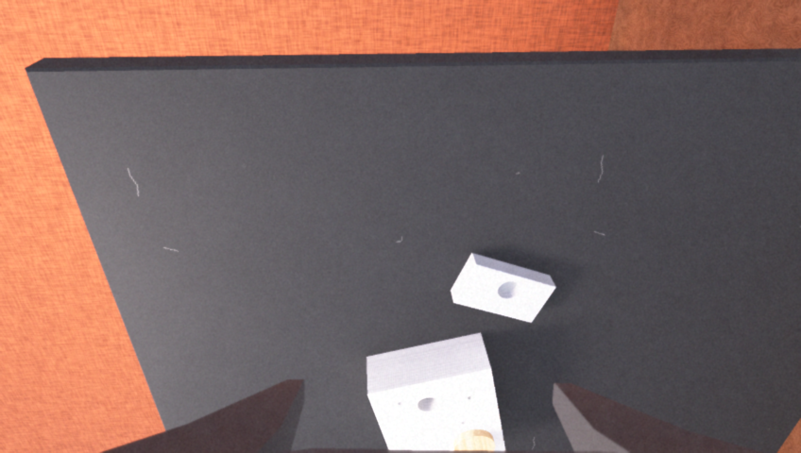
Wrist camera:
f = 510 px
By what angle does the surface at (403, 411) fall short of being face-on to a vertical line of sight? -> roughly 0°
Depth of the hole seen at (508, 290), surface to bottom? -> roughly 1.0 centimeters
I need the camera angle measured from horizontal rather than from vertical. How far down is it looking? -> roughly 57°
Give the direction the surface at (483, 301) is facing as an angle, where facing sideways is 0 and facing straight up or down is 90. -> roughly 90°
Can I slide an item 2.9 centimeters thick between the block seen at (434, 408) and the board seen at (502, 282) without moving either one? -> yes
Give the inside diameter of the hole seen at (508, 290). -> roughly 2.1 centimeters
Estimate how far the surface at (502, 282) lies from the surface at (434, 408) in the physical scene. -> roughly 14.6 centimeters
